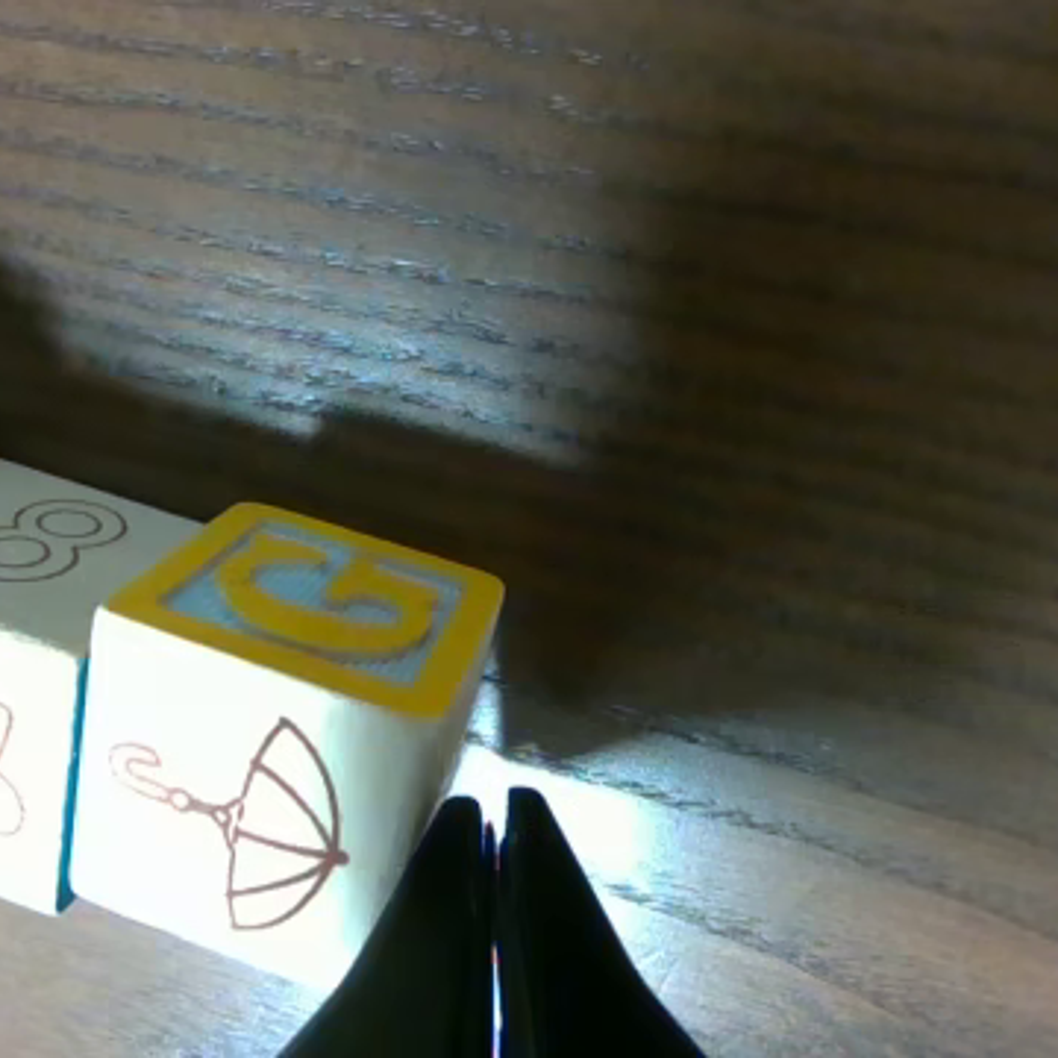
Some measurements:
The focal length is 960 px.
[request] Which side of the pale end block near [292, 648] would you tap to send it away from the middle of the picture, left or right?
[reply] right
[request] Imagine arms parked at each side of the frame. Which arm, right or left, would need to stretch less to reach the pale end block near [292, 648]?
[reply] left
